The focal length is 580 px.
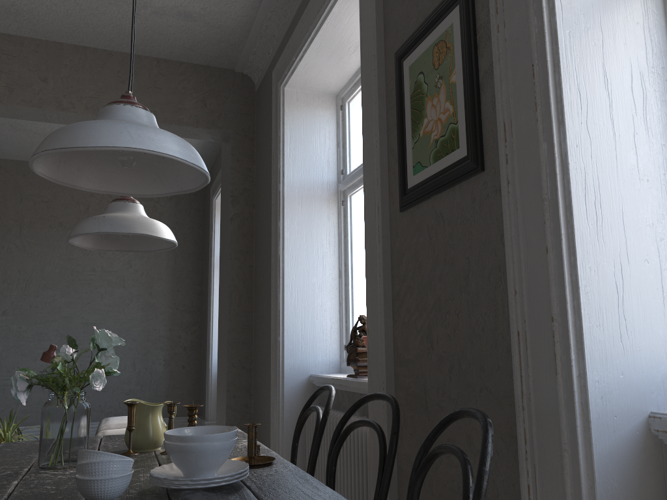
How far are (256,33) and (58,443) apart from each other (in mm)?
3240

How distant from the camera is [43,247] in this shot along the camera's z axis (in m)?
6.67

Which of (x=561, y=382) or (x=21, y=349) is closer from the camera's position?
(x=561, y=382)

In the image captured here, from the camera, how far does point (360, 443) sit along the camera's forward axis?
2.64 metres

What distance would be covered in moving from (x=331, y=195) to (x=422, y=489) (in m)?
2.29

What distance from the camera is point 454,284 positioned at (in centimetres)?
173

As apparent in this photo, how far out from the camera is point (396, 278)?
211cm

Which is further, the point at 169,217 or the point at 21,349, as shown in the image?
the point at 169,217

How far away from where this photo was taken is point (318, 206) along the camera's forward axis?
3.77 metres

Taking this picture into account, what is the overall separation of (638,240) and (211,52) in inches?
151

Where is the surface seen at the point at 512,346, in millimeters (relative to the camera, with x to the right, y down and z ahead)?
(377, 236, 1407)

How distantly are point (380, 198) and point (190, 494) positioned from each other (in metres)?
1.24

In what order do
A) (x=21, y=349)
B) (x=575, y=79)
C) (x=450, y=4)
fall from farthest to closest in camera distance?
1. (x=21, y=349)
2. (x=450, y=4)
3. (x=575, y=79)

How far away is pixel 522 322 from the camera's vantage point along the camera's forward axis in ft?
4.56

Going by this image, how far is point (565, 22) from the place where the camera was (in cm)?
137

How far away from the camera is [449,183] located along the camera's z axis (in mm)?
1764

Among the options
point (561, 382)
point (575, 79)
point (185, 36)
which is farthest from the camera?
point (185, 36)

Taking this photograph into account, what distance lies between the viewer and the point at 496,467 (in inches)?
59.2

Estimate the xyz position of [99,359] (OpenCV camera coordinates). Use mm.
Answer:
(-837, 355, 1864)

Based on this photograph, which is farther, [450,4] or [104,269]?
[104,269]

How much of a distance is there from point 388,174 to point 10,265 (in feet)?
19.4

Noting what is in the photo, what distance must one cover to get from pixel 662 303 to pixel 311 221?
2.61m

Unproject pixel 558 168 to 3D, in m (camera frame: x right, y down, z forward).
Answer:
(0.45, -0.18, 1.31)
